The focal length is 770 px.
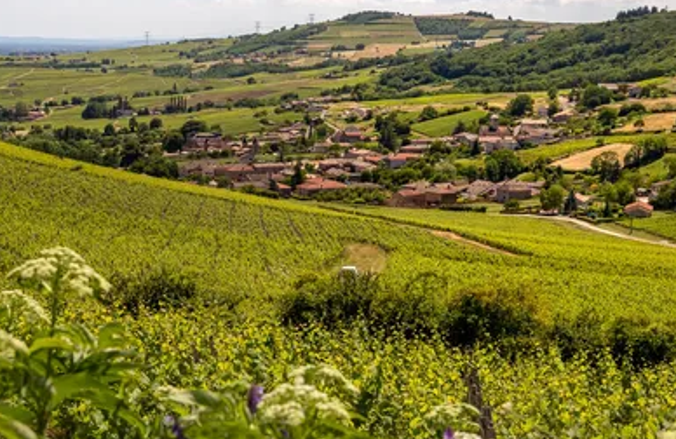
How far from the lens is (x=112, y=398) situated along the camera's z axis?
83.9 inches

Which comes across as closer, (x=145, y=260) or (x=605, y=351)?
(x=605, y=351)

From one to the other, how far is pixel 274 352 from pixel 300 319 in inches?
418

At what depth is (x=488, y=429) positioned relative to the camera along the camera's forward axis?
870 cm

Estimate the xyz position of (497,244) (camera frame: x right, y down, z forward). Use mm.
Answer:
(12020, 1949, 58468)

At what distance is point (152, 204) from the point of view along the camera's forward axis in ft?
199

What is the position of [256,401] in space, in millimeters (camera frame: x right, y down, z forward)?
(-262, 590, 2490)

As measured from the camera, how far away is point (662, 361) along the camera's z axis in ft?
86.5

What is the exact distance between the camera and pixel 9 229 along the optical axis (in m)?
44.5

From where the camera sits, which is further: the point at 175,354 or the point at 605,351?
the point at 605,351

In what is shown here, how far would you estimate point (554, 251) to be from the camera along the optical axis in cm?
5562

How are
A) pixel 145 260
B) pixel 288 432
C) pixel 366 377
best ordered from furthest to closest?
pixel 145 260 > pixel 366 377 > pixel 288 432

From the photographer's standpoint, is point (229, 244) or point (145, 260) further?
point (229, 244)

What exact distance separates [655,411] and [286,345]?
8364mm

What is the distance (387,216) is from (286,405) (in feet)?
252

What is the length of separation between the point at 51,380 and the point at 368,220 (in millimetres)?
65497

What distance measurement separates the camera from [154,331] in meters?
17.3

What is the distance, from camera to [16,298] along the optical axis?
9.19 ft

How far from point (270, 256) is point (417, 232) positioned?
17386 millimetres

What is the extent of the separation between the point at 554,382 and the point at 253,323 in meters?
8.72

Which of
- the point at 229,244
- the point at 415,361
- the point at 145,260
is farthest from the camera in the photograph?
the point at 229,244

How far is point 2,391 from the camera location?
2623 mm

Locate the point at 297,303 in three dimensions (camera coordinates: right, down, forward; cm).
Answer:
(-152, 315, 2860)
